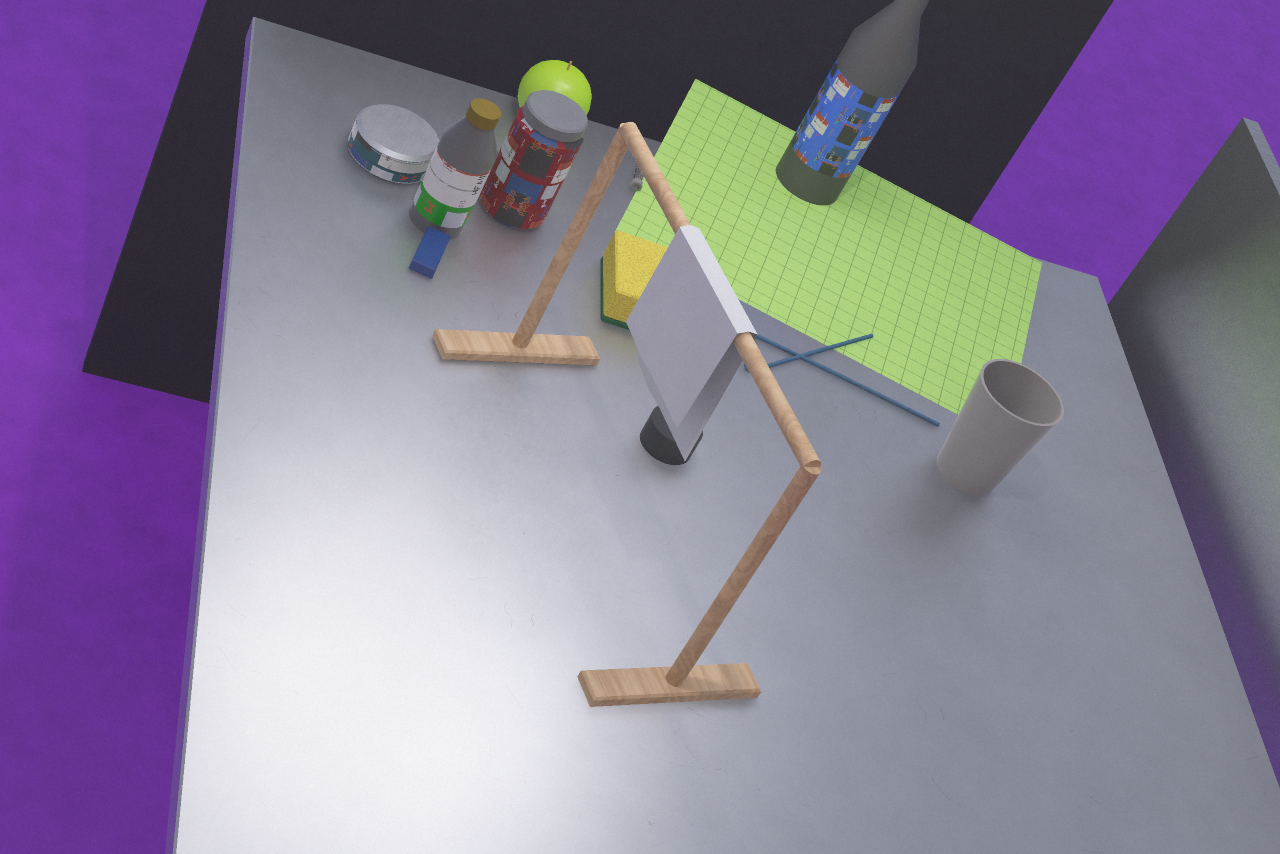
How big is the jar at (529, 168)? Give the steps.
Physical size ≈ 13.6 cm
Endpoints: (503, 223), (565, 96)
Apparent size = √((565 - 503)² + (223 - 96)²) = 141 px
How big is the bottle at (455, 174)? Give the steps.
Physical size ≈ 13.5 cm
Endpoints: (432, 227), (489, 101)
Apparent size = √((489 - 432)² + (227 - 101)²) = 138 px
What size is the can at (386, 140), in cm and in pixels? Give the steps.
Physical size ≈ 8.0 cm
Endpoints: (353, 126), (430, 160)
Apparent size = √((430 - 353)² + (160 - 126)²) = 84 px
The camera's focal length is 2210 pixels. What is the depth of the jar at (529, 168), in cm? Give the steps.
Depth = focal length · physical size / apparent size = 2210 · 13.6 / 141 = 213.2 cm
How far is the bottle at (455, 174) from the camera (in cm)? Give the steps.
Depth = focal length · physical size / apparent size = 2210 · 13.5 / 138 = 216.2 cm
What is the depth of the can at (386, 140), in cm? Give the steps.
Depth = focal length · physical size / apparent size = 2210 · 8.0 / 84 = 210.5 cm
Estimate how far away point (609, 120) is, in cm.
276.4
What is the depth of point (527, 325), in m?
1.983
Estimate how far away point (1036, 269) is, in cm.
250.3
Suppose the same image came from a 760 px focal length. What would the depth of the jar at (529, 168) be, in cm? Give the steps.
Depth = focal length · physical size / apparent size = 760 · 13.6 / 141 = 73.3 cm
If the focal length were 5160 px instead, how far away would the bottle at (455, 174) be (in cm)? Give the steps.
Depth = focal length · physical size / apparent size = 5160 · 13.5 / 138 = 504.8 cm
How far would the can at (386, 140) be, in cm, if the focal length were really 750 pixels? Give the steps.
Depth = focal length · physical size / apparent size = 750 · 8.0 / 84 = 71.4 cm
